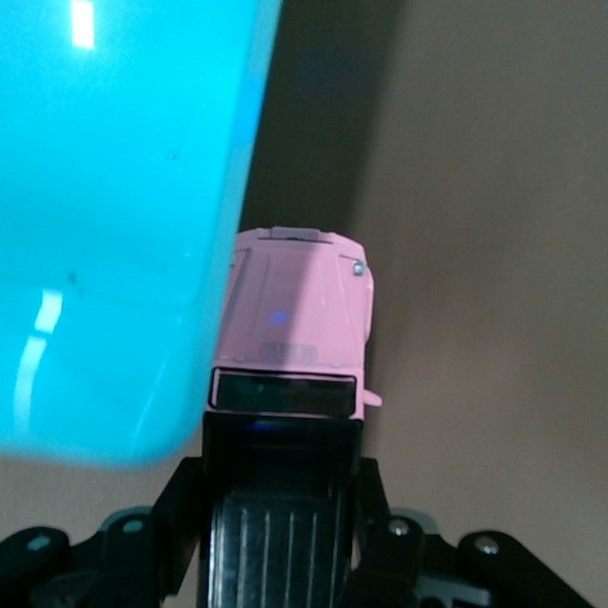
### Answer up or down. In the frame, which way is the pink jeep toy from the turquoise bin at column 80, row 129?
down

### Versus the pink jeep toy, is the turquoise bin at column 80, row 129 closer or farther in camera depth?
farther

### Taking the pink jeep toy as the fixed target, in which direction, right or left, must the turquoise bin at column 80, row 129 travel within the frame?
right

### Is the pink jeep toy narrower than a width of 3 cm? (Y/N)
N

